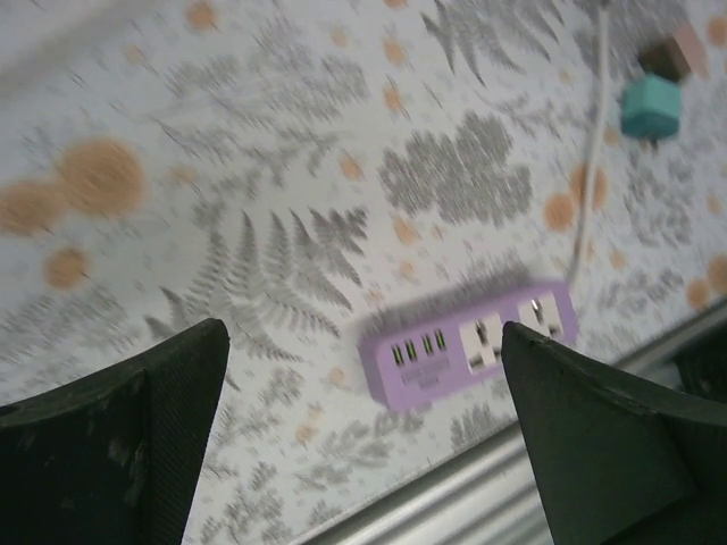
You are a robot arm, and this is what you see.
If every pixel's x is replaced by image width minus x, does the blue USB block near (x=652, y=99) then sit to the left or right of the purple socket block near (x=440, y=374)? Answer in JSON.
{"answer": "left"}
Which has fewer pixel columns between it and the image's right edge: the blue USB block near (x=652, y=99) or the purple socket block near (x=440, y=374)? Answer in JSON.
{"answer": "the blue USB block"}
